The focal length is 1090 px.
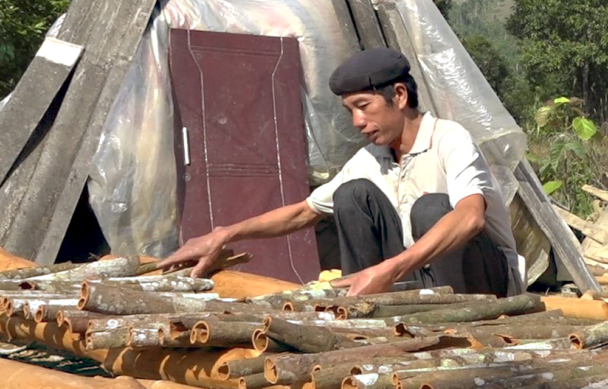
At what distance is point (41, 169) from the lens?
5.20m

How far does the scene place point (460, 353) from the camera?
6.67 feet

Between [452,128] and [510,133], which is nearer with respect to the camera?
[452,128]

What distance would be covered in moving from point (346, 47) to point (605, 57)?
540 inches

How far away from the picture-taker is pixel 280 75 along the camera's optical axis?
577 cm

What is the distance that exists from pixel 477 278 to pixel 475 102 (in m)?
2.39

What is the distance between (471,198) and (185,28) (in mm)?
2759

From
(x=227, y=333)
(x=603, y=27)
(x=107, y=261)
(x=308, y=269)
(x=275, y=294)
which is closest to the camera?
(x=227, y=333)

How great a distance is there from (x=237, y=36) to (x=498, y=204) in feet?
8.16

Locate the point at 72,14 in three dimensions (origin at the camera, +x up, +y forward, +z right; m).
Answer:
(0.88, 5.36, -1.14)

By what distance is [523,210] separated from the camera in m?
6.08

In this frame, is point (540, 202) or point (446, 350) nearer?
point (446, 350)

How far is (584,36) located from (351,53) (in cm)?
1433

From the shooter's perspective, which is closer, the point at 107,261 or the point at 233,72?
the point at 107,261

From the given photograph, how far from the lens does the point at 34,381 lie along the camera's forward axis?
2037 millimetres

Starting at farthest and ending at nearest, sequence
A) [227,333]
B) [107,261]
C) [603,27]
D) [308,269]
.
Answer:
[603,27]
[308,269]
[107,261]
[227,333]

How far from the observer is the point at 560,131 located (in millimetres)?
10891

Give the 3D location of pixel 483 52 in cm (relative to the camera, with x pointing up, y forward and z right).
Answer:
(291, 2231, 368)

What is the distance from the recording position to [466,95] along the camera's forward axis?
18.9ft

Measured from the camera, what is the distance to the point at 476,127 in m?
5.70

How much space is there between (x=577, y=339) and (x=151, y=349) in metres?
0.86

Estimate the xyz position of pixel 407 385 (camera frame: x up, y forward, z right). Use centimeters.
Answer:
(-31, 178, 17)

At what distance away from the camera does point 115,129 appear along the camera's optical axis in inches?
205
